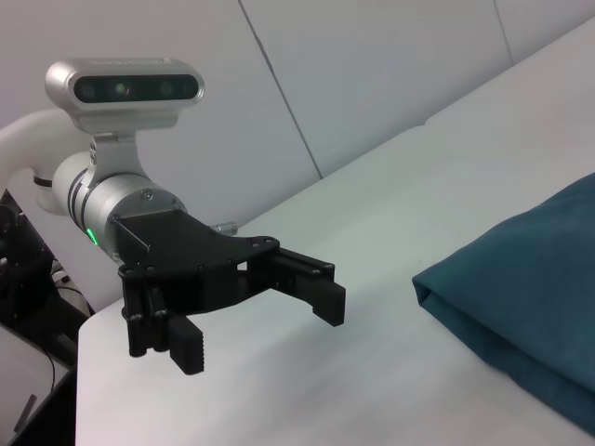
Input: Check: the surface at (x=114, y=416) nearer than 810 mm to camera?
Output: Yes.
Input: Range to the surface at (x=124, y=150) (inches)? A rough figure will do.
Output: 15 in.
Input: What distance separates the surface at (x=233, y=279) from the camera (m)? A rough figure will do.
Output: 0.32 m.
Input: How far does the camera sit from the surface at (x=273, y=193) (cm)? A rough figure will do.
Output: 90 cm.
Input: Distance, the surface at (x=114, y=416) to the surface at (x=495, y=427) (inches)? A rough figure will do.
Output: 15 in.
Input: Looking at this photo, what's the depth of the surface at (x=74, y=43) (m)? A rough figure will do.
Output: 0.74 m.
